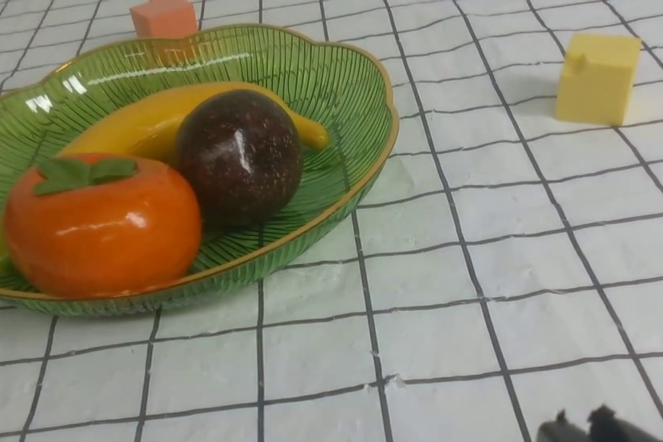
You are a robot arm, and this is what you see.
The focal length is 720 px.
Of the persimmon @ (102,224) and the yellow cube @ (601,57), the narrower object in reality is the yellow cube.
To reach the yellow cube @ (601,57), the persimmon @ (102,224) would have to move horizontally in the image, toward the right.
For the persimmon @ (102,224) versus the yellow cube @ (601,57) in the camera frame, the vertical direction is down.
